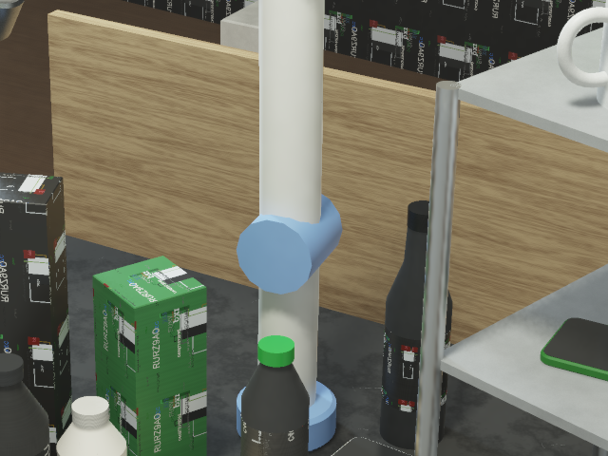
distance camera the bottle at [275, 404]
I need it in feet.
Answer: 4.7
From the camera, how far is the point at [415, 340]? I need it in feet.
Answer: 5.1
Which one is deeper in the image, the point at [346, 354] or the point at [250, 437]?
Answer: point at [346, 354]
Which is nearer to us in this shot, the point at [278, 49] or the point at [457, 236]?
Answer: point at [278, 49]
Distance of the point at [415, 340] relative to the bottle at [275, 404]? I need it in feet.
Answer: 0.6
What's the depth to the point at [21, 368]? I need it in feet.
Answer: 4.5
